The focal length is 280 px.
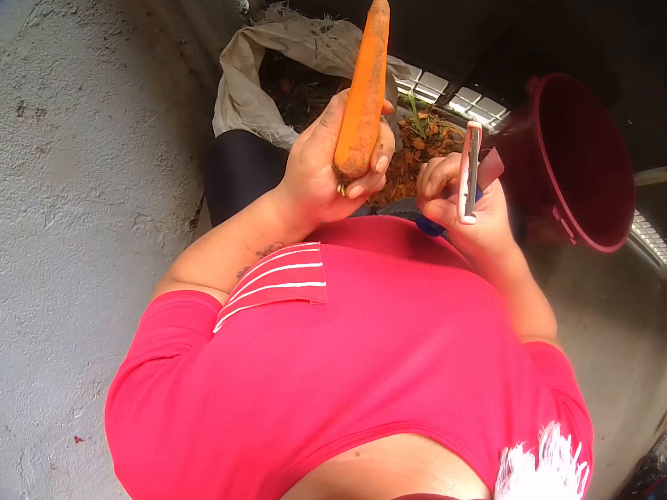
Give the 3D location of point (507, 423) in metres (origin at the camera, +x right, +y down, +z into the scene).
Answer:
(0.126, 0.125, 0.140)

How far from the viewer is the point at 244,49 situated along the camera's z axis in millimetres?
502

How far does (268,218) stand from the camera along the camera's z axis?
259 mm

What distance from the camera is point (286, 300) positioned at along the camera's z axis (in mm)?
212

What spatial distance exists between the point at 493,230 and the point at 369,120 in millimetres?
144

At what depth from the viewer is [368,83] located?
163mm

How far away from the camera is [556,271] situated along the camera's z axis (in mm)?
971

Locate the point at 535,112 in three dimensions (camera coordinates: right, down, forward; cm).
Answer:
(39.5, -27.3, 38.1)

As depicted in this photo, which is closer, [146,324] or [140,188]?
[146,324]

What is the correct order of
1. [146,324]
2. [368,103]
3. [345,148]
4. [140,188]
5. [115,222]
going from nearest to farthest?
[368,103] < [345,148] < [146,324] < [115,222] < [140,188]

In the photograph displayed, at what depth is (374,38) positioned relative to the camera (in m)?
0.142

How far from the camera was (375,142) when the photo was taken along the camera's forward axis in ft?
0.644

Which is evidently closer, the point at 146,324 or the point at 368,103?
the point at 368,103

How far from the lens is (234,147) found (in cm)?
49.2

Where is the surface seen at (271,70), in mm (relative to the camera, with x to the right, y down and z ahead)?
(-183, -529, 671)

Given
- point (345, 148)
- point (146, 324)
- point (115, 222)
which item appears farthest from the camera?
point (115, 222)

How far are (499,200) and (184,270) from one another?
348 millimetres

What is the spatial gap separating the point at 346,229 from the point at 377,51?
0.713ft

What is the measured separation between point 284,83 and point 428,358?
77.8cm

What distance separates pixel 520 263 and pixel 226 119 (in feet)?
2.069

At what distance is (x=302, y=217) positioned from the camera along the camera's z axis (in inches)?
9.98

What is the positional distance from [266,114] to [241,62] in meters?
0.183

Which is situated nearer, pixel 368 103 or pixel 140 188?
pixel 368 103
